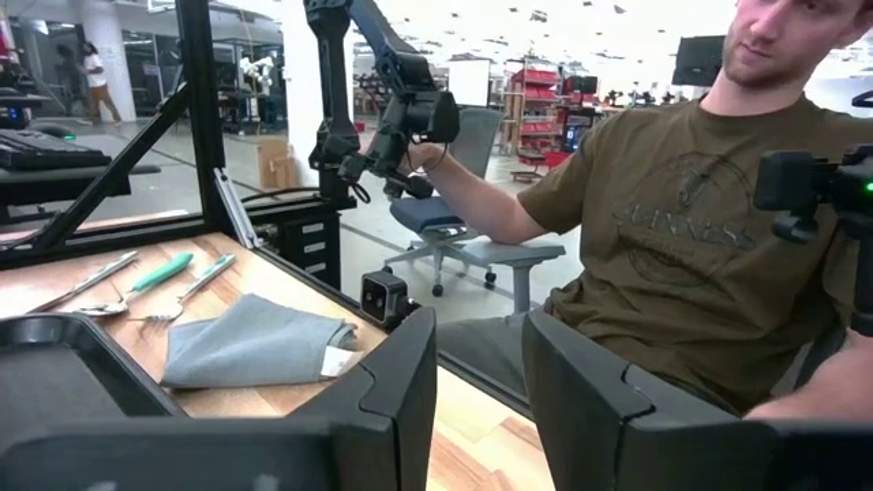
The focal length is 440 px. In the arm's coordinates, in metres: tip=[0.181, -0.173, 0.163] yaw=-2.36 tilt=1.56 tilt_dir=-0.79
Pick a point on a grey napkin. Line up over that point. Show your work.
Grey napkin: at (259, 347)
Where the gripper would land: below the picture
Gap right in the picture: about -0.164 m
Gap up in the picture: about 0.252 m
Picture right, in the arm's axes = (cos(yaw), sin(yaw)) = (cos(-2.36), sin(-2.36)) = (-0.710, -0.704)
Picture up, in the arm's axes = (-sin(yaw), cos(yaw)) = (0.704, -0.710)
Move = gap right * picture right + gap up * picture up = -0.164 * (-0.710, -0.704) + 0.252 * (0.704, -0.710) = (0.294, -0.063) m
Goal = tip + move = (0.181, -0.173) + (0.294, -0.063) = (0.475, -0.236) m
Length of the move = sqrt(0.294^2 + (-0.063)^2) = 0.301 m
Lined up already (within 0.02 m)? 0.301 >= 0.02, so no
